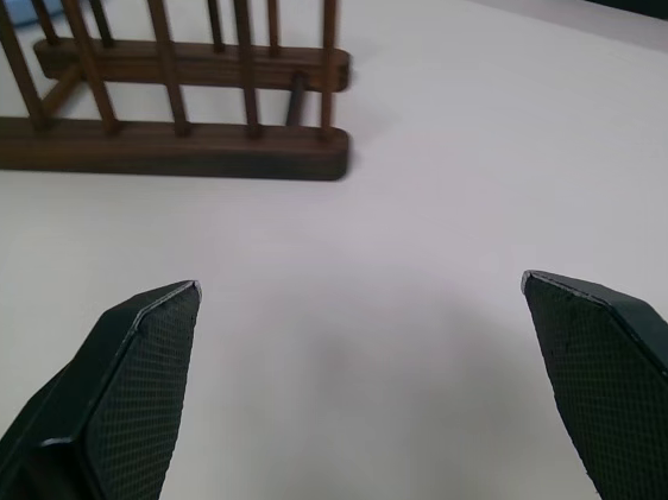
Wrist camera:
* **the spot at <128, 440> distance from viewpoint:** 6.5 centimeters.
* **camera-nearest of the spot at <18, 57> and the spot at <602, 349>:** The spot at <602, 349>.
* **the spot at <37, 400> observed depth:** 6.0 centimeters.
* **estimated depth of the spot at <659, 343>:** 6.7 centimeters.
* **depth at the spot at <304, 87>:** 31.6 centimeters.
* **distance camera to the spot at <157, 476>:** 7.4 centimeters.
